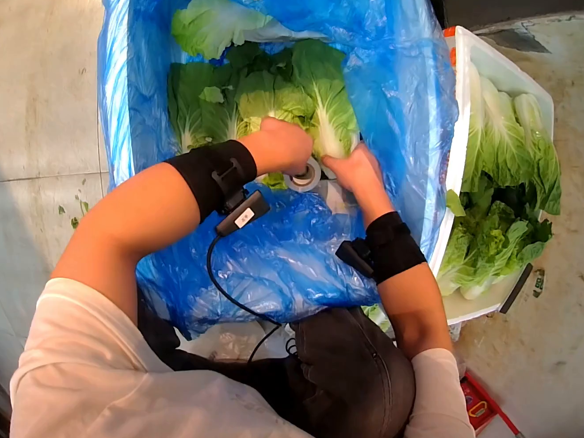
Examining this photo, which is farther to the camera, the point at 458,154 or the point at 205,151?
the point at 458,154

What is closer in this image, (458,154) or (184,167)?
(184,167)

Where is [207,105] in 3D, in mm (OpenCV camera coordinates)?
(-157, -212, 460)

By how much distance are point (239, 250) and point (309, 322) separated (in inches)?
6.49

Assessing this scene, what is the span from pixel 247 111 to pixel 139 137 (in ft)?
0.817

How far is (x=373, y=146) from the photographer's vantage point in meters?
0.421

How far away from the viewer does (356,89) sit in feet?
1.195

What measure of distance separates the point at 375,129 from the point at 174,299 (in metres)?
0.390

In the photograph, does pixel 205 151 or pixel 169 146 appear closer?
pixel 205 151

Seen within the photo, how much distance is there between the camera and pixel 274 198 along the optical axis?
461 mm

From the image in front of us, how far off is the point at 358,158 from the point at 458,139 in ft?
0.580

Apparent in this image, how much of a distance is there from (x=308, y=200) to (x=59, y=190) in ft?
1.923

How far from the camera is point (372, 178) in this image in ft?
1.333

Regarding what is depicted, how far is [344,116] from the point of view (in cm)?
47.6

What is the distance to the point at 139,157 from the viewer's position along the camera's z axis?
275 millimetres

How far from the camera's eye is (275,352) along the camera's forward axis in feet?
2.119

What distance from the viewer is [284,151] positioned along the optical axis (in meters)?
0.327

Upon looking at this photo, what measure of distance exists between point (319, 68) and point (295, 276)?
40.8cm

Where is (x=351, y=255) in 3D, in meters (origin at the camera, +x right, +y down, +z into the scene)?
(0.092, 0.057, 0.413)

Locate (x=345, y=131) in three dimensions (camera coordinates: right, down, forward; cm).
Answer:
(10.2, -16.2, 48.2)

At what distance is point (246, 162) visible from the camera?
11.49 inches
